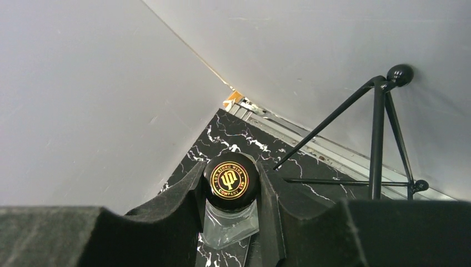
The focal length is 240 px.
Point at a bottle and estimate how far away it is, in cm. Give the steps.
Pixel: (231, 174)
Edges: (207, 200), (255, 201)
Apparent size = √((255 - 207)² + (201 - 200)²) = 48 px
Real size ≈ 2.4 cm
Depth = focal length × real size / apparent size = 240 × 2.4 / 48 = 12.0 cm
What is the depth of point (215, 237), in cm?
37.3
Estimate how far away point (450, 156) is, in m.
0.186
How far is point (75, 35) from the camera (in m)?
0.373
